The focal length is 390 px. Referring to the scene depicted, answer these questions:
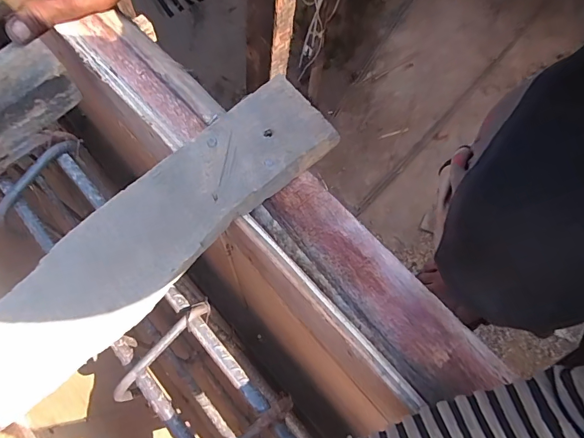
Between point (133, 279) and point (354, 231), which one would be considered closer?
point (133, 279)

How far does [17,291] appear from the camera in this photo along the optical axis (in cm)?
23.4

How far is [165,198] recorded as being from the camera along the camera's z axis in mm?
265

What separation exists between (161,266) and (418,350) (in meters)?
0.17

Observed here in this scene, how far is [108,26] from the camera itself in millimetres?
333

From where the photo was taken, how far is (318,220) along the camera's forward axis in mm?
283

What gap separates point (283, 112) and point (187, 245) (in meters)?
0.12

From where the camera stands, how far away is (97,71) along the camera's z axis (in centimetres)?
32.0

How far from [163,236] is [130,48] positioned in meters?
0.17

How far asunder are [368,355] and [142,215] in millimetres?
174

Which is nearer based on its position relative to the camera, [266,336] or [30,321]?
[30,321]

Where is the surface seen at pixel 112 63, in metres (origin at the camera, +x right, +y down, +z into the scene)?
(-0.147, -0.125, 0.322)

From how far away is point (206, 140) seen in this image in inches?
11.16

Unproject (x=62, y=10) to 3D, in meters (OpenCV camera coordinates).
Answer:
(-0.190, -0.169, 0.325)

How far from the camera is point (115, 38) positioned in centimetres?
32.9

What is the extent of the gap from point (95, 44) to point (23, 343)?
0.24 m

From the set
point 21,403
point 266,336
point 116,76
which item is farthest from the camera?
point 266,336

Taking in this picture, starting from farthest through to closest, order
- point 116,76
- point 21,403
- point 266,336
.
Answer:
point 266,336
point 116,76
point 21,403

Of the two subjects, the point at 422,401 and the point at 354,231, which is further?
the point at 354,231

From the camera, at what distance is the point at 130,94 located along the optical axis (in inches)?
12.19

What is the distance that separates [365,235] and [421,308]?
6.1 cm

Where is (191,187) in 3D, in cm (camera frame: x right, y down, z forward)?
(-7.1, -2.1, 27.1)

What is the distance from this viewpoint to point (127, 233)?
251 millimetres
